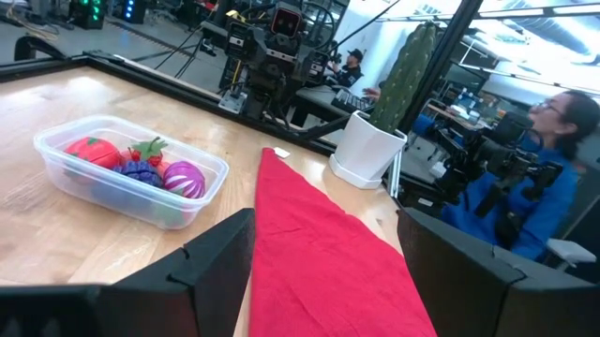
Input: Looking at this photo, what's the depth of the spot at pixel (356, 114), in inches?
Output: 25.4 inches or so.
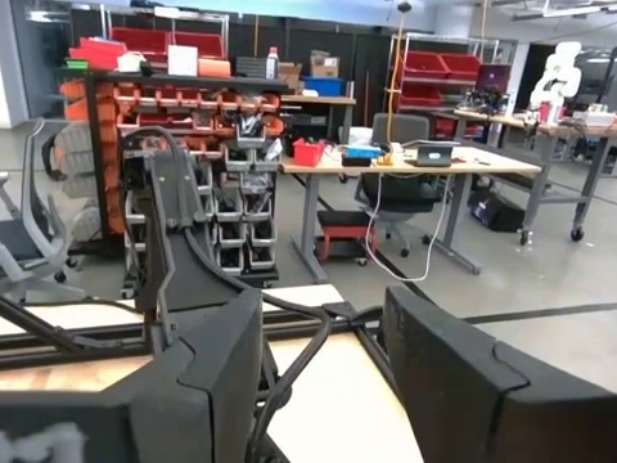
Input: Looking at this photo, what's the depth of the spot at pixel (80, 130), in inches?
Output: 92.9 inches or so.
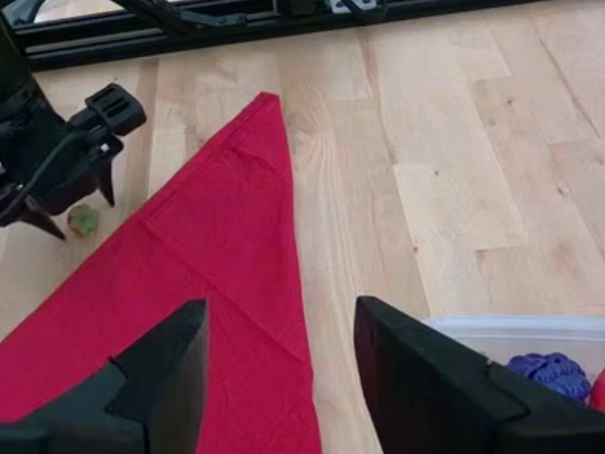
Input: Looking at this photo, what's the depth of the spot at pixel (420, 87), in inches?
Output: 21.2 inches or so.
